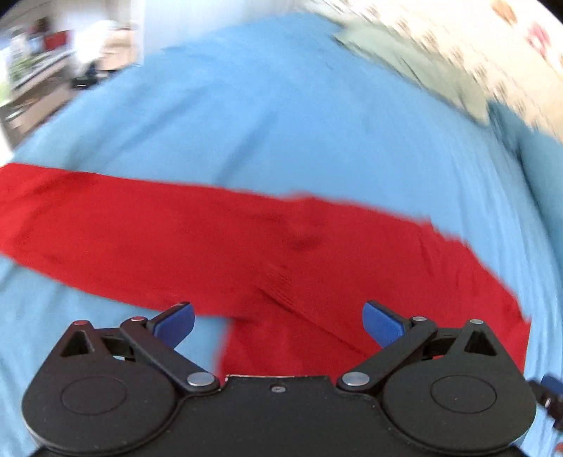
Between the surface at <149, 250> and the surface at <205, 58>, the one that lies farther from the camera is the surface at <205, 58>.
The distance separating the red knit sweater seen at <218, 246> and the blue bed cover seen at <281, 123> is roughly twenty-three centimetres.
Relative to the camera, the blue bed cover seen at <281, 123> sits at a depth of thirty-seven centimetres.
